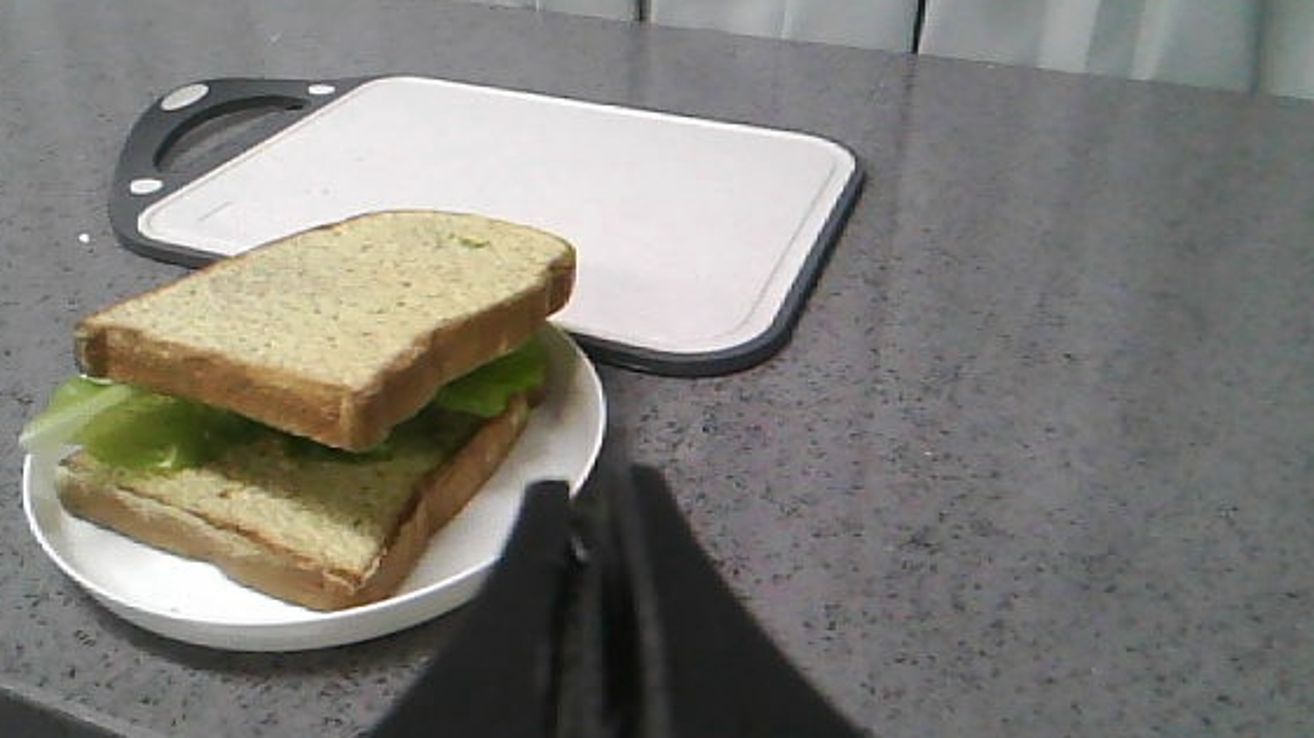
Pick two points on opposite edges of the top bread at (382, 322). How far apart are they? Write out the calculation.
True size ≈ 13.6 cm
Edges: (173, 395), (574, 257)
Size in pixels = sqrt((574 - 173)^2 + (395 - 257)^2) = 424 px
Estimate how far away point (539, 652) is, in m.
0.081
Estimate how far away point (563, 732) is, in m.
0.074
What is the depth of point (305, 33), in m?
0.815
